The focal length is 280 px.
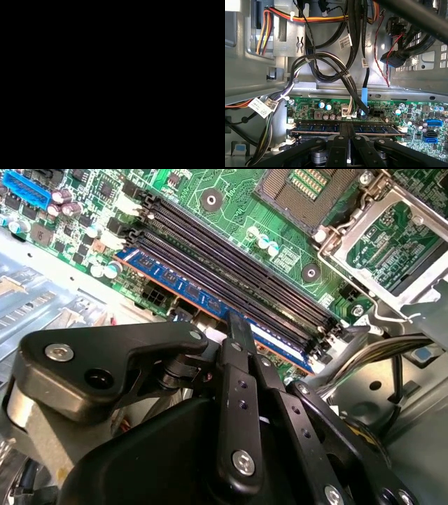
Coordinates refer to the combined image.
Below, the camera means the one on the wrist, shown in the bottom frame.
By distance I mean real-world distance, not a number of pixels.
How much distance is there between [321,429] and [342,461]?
13mm

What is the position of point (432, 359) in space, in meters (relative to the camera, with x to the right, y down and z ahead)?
(0.167, 0.019, 0.219)

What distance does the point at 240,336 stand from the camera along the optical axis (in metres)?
0.138

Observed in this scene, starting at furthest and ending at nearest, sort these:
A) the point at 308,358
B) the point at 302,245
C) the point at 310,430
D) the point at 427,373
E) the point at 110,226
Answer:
the point at 427,373, the point at 308,358, the point at 302,245, the point at 110,226, the point at 310,430

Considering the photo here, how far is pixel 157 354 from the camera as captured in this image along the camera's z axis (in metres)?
0.095

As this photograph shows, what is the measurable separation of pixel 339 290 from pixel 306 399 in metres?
0.101

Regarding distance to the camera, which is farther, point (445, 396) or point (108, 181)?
point (445, 396)

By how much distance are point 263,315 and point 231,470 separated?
5.37 inches

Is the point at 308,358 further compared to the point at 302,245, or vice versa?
the point at 308,358

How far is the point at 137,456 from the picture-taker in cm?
6.0

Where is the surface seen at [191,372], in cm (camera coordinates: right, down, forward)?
(-1.3, 1.4, 11.0)

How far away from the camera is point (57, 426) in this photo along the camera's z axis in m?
0.063

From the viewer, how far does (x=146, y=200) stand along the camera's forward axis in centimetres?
14.3

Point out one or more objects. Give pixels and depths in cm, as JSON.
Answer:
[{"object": "bright green motherboard", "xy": [231, 204], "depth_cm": 15.8}]

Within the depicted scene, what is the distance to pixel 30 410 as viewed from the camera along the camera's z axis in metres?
0.065

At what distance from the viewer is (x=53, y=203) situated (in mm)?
152

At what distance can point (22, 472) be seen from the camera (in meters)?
0.146

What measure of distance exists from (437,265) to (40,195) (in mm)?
223
